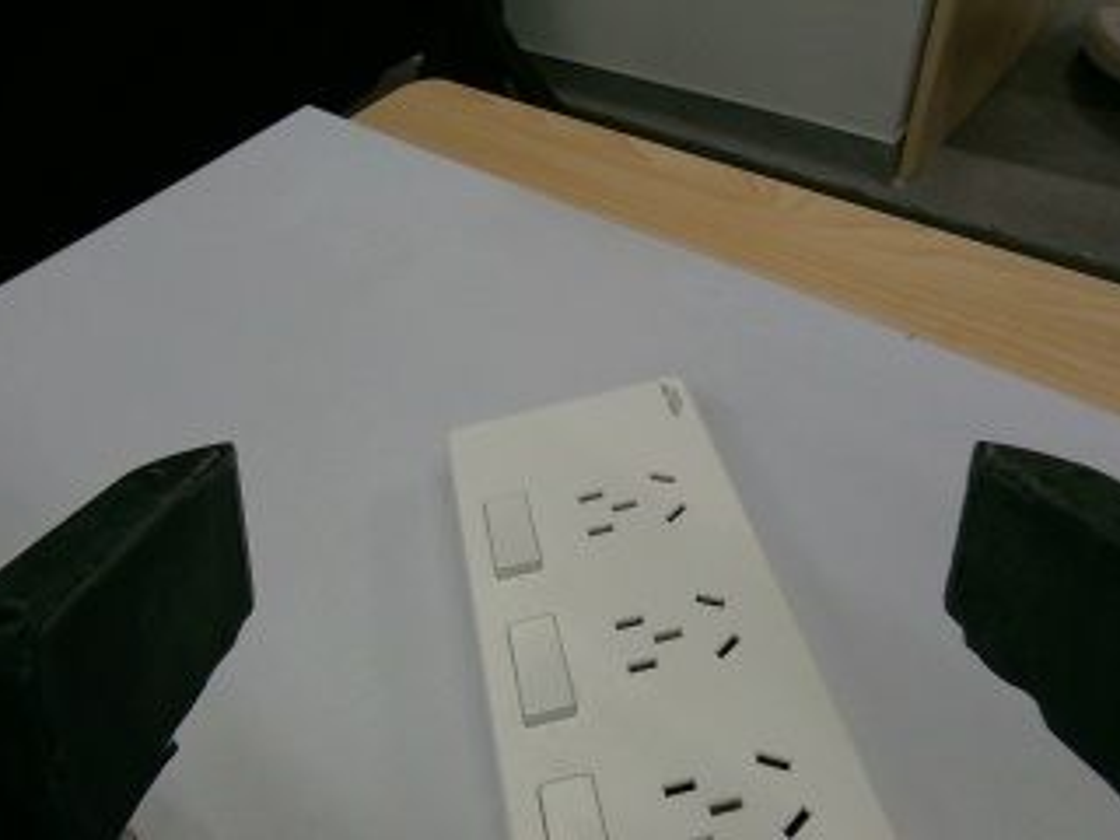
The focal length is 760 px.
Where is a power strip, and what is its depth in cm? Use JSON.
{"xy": [673, 740], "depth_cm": 18.7}
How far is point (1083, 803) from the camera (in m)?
0.185
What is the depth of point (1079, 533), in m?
0.075
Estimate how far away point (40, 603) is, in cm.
6.1
